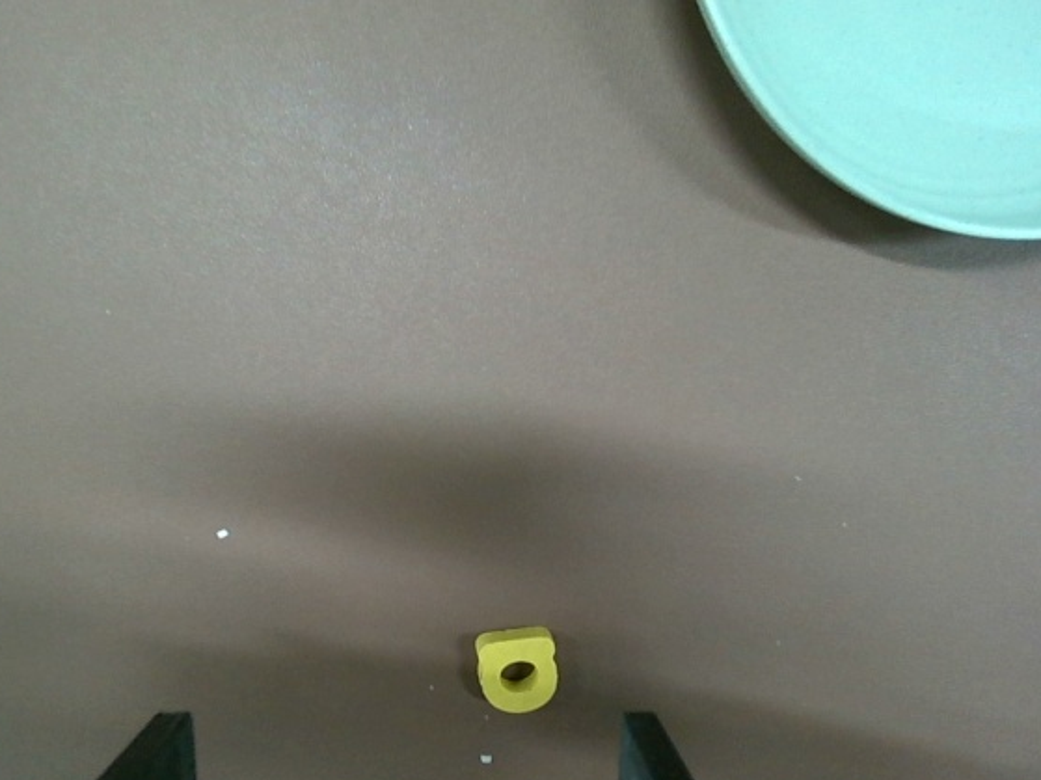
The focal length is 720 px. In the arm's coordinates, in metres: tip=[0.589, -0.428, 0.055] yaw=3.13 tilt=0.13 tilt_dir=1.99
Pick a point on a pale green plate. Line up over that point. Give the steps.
Pale green plate: pixel (894, 112)
Where the gripper would land: (410, 613)
Error right in the image: about 0.138 m
Error up in the image: about 0.145 m
Image right, in the arm's axes = (cos(yaw), sin(yaw)) = (cos(3.13), sin(3.13)) = (-1.000, 0.012)
Image up, in the arm's axes = (-sin(yaw), cos(yaw)) = (-0.012, -1.000)
Move = error right * image right + error up * image up = 0.138 * (-1.000, 0.012) + 0.145 * (-0.012, -1.000) = (-0.140, -0.143) m
Goal = tip + move = (0.589, -0.428) + (-0.140, -0.143) = (0.449, -0.571) m
Distance to move = sqrt((-0.140)^2 + (-0.143)^2) = 0.200 m
Already lined up (within 0.02 m)? 0.200 >= 0.02, so no
